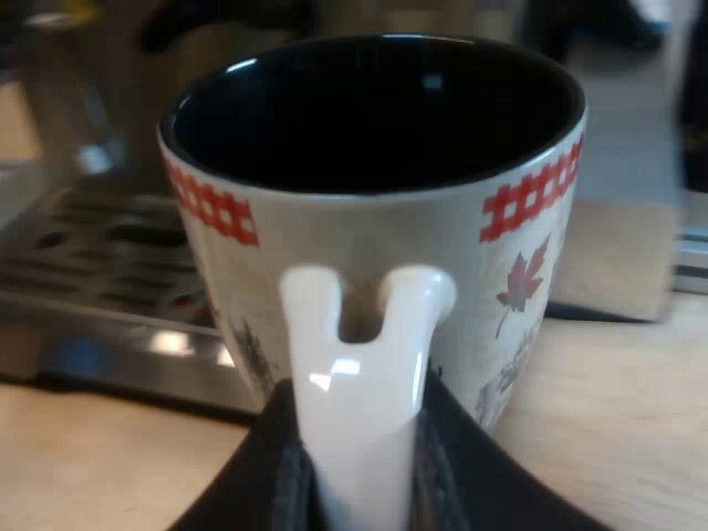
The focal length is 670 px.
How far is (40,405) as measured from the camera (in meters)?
0.389

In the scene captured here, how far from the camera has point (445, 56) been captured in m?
0.177

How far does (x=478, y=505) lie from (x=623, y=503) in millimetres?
269

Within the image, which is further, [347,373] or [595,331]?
[595,331]

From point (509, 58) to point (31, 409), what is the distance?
1.113 ft

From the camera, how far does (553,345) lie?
1.273 ft

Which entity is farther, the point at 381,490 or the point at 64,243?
the point at 64,243

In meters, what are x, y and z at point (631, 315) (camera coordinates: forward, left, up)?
(0.388, -0.152, -0.022)

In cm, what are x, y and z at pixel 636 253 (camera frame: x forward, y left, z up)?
(35.4, -14.2, 1.2)

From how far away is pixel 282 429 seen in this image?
8.8cm

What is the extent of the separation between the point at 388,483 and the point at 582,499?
0.247 m

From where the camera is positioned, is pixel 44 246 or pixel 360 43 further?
pixel 44 246

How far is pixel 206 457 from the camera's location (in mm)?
346

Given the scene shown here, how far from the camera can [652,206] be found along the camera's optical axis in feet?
1.157

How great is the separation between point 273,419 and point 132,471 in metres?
0.284

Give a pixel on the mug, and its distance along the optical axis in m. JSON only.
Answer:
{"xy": [377, 221], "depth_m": 0.105}

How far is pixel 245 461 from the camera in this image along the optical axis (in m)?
0.080

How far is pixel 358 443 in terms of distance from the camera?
90mm
